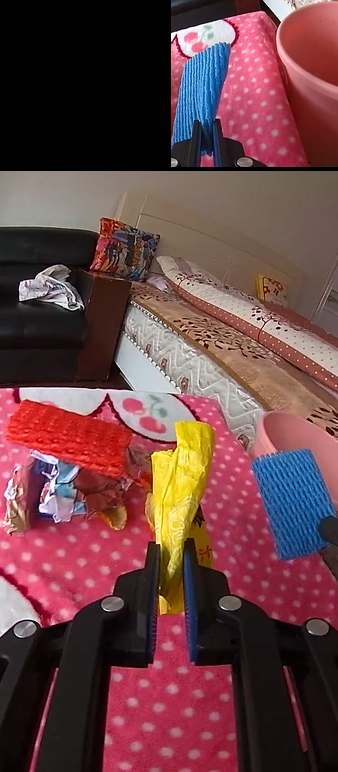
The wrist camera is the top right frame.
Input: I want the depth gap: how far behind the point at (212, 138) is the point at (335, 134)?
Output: 13.1 cm
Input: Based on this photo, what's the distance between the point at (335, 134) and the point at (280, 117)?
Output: 9.8 cm
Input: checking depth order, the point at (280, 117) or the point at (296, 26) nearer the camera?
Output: the point at (280, 117)
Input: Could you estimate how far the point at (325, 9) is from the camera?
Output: 31.4 cm
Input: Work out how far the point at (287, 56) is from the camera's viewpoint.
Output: 21.9 cm
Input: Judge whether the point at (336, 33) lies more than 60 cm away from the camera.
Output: no
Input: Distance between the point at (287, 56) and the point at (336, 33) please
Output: 17.6 cm
